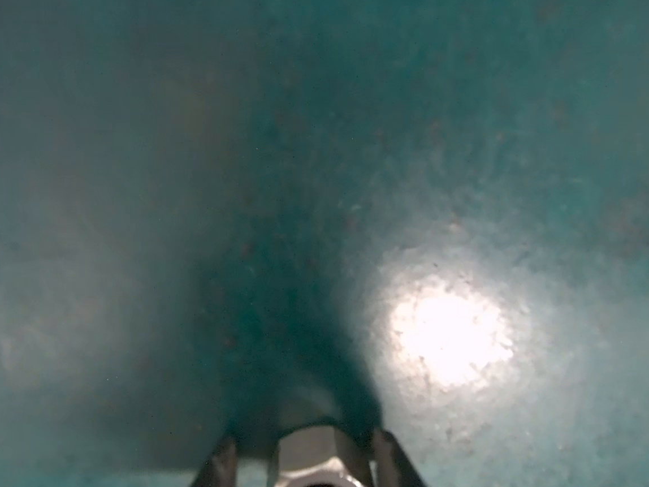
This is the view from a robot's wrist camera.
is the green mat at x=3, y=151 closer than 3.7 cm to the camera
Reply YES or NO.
NO
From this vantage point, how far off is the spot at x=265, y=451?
9.5 cm
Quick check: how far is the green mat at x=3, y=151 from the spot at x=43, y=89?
1.4 cm
